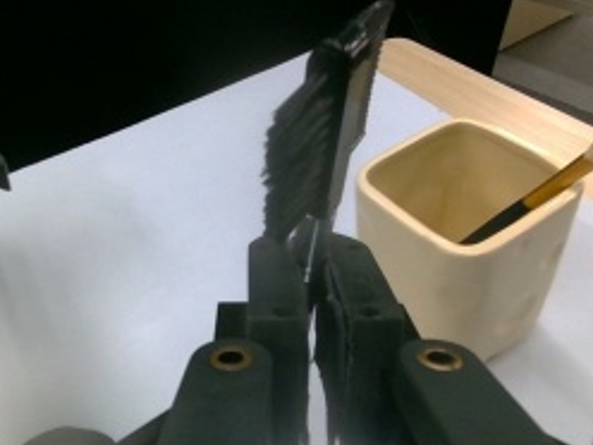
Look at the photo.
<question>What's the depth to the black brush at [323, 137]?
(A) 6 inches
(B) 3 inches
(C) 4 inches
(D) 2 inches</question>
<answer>(C)</answer>
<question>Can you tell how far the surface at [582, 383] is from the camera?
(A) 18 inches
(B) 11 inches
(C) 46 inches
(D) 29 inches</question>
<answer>(B)</answer>
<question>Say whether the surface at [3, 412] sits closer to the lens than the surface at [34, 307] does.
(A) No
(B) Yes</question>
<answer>(B)</answer>
